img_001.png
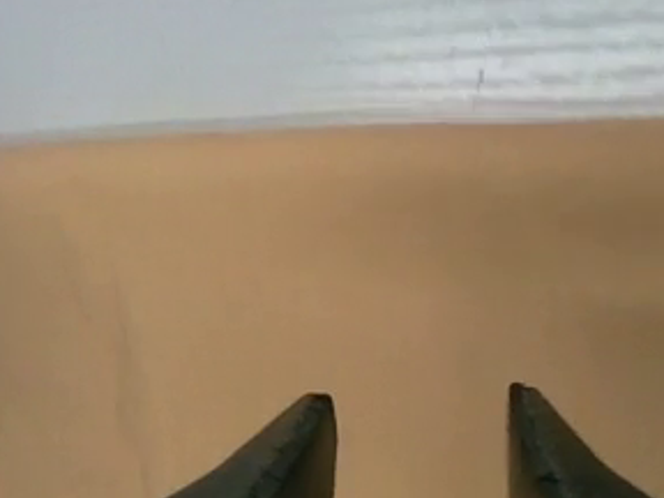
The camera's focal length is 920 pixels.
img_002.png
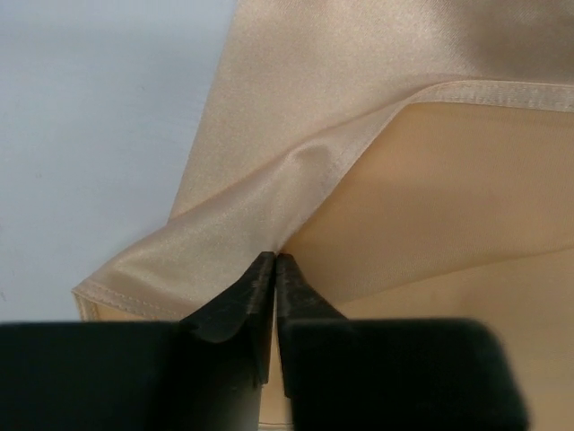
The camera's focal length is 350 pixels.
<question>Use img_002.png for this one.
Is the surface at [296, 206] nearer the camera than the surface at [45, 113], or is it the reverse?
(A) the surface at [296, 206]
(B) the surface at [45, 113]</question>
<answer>A</answer>
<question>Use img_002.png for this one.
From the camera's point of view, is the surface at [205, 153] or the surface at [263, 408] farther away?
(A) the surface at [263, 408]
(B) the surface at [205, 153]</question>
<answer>B</answer>
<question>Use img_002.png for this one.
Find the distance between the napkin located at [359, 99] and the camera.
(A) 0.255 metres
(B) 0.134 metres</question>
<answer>B</answer>
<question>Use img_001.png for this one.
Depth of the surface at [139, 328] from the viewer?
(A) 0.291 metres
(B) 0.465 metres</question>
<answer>A</answer>
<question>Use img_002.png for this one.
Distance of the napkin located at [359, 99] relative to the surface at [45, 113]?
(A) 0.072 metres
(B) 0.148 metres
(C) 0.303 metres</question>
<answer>B</answer>
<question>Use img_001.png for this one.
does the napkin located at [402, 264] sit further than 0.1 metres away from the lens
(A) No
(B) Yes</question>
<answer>B</answer>
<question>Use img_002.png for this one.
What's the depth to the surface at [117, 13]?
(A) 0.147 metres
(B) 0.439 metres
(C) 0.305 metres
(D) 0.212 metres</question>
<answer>A</answer>
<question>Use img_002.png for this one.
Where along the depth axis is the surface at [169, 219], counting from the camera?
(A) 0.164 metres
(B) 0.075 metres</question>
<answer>A</answer>
